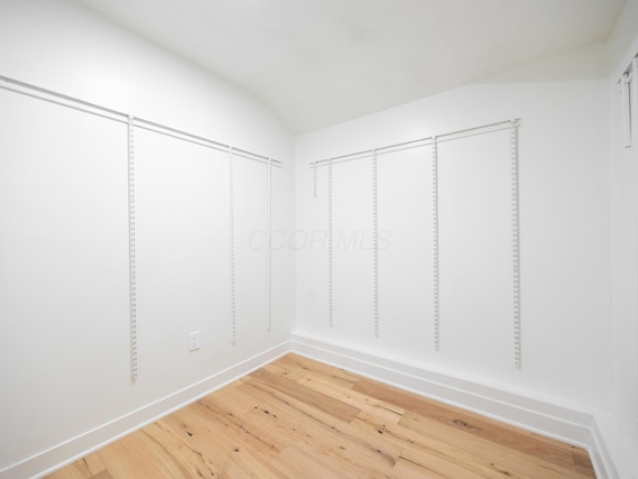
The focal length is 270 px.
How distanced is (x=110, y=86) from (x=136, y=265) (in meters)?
1.02

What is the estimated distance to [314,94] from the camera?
7.30 ft

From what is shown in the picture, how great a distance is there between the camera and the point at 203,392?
6.29 ft

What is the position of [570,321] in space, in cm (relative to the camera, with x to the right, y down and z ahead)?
(146, 48, 154)

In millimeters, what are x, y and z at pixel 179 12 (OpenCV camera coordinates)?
(-783, -1273, 1496)

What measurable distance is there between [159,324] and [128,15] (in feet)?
5.95

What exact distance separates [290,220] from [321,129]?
94 centimetres

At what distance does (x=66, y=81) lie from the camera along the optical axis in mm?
1350

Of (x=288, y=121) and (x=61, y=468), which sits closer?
(x=61, y=468)

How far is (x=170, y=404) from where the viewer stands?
1.74m

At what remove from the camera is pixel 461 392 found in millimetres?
1768

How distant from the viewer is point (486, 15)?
1.42 meters

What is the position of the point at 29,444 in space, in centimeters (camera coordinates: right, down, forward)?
(-134, 95, 123)

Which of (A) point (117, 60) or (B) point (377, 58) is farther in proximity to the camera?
(B) point (377, 58)

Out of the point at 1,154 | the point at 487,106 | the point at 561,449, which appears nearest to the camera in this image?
the point at 1,154

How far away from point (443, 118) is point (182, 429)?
2.66m

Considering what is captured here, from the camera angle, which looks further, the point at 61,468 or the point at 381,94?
the point at 381,94

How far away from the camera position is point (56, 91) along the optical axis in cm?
132

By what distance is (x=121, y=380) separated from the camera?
5.03ft

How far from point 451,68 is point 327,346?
2.36m

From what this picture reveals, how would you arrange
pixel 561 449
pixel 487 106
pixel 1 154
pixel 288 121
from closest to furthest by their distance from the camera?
pixel 1 154 → pixel 561 449 → pixel 487 106 → pixel 288 121

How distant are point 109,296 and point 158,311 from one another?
0.29m

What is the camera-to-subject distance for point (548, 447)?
1409 mm
